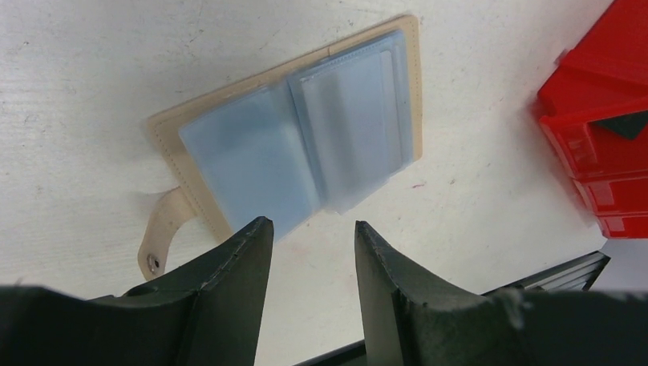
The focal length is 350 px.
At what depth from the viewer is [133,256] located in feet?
0.650

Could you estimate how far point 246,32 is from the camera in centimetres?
16.8

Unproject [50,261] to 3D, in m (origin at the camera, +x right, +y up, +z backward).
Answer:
(-0.142, -0.041, -0.177)

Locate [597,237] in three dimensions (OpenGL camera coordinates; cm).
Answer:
(46.5, -9.3, -58.1)

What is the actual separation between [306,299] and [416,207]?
0.123 meters

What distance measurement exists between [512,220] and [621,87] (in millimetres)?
190

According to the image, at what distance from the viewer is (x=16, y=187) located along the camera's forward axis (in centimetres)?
15.4

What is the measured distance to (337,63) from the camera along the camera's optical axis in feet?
0.620

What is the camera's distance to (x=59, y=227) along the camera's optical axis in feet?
0.562

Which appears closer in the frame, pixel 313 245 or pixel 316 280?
pixel 313 245

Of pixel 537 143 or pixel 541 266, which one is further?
pixel 541 266

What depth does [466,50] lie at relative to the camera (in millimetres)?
238

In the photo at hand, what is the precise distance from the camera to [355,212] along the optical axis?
0.270 metres

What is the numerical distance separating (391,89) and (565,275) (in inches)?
23.41

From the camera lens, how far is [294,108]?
0.191 metres

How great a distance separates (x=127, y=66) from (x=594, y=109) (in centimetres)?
30.5

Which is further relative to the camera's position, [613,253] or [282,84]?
[613,253]

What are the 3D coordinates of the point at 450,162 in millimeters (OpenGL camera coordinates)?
(106, 17, -292)

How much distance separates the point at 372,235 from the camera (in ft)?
0.396

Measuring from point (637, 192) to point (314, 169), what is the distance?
420 millimetres

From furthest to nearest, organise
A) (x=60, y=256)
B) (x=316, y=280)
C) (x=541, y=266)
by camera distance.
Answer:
(x=541, y=266)
(x=316, y=280)
(x=60, y=256)

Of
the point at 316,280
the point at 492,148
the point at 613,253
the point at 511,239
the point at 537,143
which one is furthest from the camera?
the point at 613,253

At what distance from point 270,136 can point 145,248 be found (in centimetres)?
8.4
